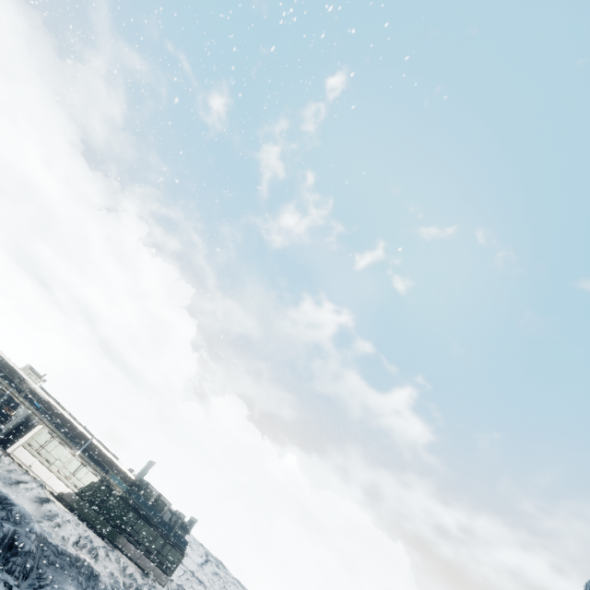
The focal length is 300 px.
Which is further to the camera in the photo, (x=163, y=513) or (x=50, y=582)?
(x=163, y=513)

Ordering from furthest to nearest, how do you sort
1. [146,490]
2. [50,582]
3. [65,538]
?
[146,490] → [65,538] → [50,582]

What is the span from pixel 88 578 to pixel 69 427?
62.2 feet

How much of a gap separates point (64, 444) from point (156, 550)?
13.1 metres

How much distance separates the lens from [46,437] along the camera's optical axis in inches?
1030

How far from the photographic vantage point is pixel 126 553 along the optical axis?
2636 centimetres

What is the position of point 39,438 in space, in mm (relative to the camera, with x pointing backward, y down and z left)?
(-25859, 12566, 22425)

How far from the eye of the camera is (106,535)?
85.5ft

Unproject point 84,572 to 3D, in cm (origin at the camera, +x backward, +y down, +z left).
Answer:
(-1423, 1340, 1016)

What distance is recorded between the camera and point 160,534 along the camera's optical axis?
2817 cm

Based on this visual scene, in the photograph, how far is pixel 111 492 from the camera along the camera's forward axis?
27234 millimetres

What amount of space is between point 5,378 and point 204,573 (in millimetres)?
36333

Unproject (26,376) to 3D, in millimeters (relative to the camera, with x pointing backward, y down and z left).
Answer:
(-29141, 8059, 26545)

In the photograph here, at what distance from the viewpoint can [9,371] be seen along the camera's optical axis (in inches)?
1102

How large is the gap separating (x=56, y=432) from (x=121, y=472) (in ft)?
24.7

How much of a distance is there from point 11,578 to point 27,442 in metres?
18.6

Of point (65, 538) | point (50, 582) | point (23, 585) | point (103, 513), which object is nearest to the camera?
point (23, 585)

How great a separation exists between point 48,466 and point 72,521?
5.16 m

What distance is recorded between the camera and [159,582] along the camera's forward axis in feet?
88.3

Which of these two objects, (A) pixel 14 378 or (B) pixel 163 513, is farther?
(B) pixel 163 513

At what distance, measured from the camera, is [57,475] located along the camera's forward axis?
84.3 feet

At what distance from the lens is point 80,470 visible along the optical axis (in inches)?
1048

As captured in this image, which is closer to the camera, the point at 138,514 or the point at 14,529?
the point at 14,529
